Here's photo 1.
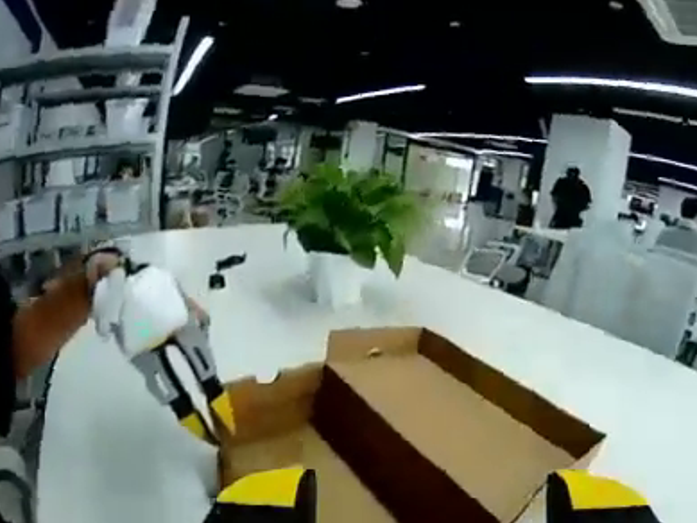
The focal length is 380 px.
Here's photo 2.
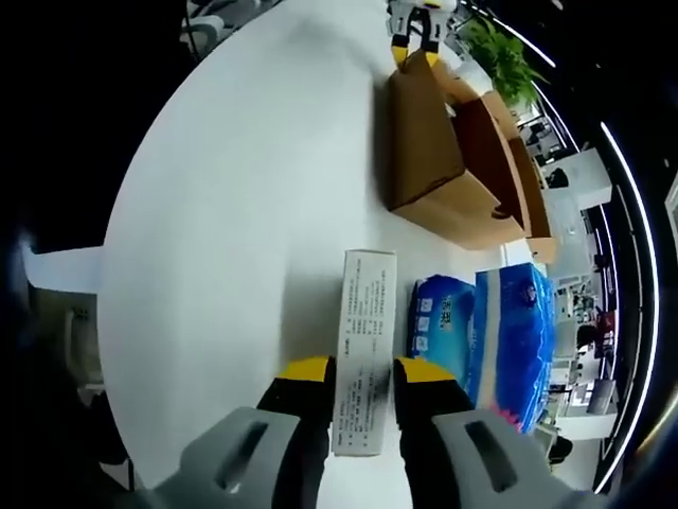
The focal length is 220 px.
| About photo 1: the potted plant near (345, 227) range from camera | 82.0 centimeters |
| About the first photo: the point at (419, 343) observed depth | 52.8 centimeters |
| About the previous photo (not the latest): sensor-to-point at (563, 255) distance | 101.6 centimeters |
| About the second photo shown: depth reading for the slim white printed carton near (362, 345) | 9.5 centimeters |
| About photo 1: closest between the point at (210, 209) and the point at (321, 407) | the point at (321, 407) |
